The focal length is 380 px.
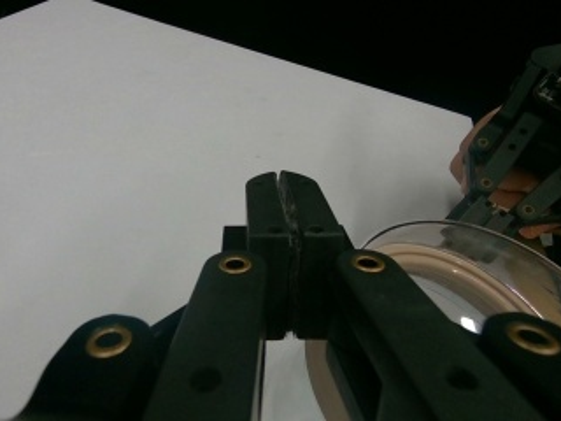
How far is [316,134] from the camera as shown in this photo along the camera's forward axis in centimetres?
36.5

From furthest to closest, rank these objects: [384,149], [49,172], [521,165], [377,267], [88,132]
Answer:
[384,149]
[88,132]
[49,172]
[521,165]
[377,267]

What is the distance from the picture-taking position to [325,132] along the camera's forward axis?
0.37 meters

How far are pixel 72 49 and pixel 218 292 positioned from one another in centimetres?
39.5

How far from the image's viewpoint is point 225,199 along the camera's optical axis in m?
0.27

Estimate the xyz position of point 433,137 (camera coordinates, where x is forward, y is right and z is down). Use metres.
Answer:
(0.420, 0.163, -0.078)

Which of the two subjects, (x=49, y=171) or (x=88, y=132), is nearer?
(x=49, y=171)

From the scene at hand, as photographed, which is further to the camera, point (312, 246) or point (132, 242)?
point (132, 242)

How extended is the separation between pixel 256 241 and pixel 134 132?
249mm

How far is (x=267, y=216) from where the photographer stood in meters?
0.09

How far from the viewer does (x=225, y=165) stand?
29.6 cm

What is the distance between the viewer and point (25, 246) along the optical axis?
0.20 metres

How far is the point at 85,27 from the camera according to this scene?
15.88 inches

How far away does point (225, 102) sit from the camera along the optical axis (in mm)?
364

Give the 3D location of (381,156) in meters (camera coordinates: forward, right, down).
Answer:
(0.365, 0.093, -0.050)

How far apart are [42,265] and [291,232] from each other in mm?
170

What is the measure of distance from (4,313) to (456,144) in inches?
16.64

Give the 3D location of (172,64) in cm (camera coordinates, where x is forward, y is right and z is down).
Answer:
(39.3, -11.4, -15.5)

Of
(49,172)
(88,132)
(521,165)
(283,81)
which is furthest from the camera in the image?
(283,81)

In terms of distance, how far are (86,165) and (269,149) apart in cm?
14.5

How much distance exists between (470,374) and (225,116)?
322mm

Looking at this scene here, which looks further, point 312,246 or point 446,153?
point 446,153

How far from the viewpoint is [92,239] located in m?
0.22
